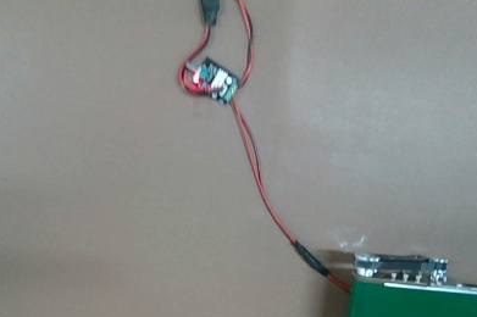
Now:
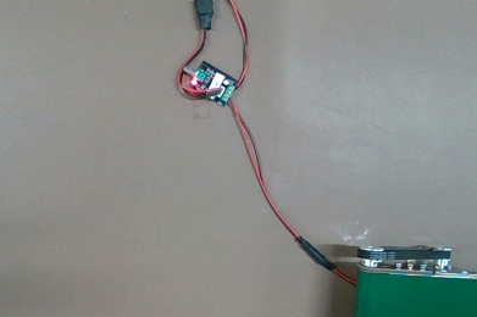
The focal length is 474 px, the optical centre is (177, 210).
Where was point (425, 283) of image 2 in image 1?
[419, 294]
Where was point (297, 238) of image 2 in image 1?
[292, 242]
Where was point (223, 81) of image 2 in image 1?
[226, 78]
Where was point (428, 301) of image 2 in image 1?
[422, 313]
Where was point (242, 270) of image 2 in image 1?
[235, 271]
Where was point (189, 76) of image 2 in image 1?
[191, 72]
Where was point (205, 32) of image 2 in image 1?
[210, 27]
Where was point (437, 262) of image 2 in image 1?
[432, 273]
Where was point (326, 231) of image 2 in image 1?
[322, 236]
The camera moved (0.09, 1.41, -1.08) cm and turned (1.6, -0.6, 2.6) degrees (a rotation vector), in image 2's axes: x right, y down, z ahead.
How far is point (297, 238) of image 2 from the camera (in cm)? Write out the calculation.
Same point in image 1: (292, 242)
Lens distortion: small
With the camera's turn undone = (292, 242) rotated by (-1.6, 0.6, -2.6) degrees = (299, 250)
Parallax in y = 250 - 238 = 12 px
Pixels from centre = 250 - 210 = 40 px
Depth = (focal length * move down - pixels from centre * move ahead) / parallax = (474 * 1.41 - 40 * (-1.08)) / 12 = (668.34 - (-43.2)) / 12 = 711.54 / 12 = 59.3 cm
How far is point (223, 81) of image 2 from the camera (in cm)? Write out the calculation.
Same point in image 1: (226, 78)
Lens distortion: small
With the camera's turn undone = (226, 78) rotated by (-1.6, 0.6, -2.6) degrees = (225, 90)
Parallax in y = 90 - 81 = 9 px, too small to triangulate
Estimated depth: about 55.8 cm
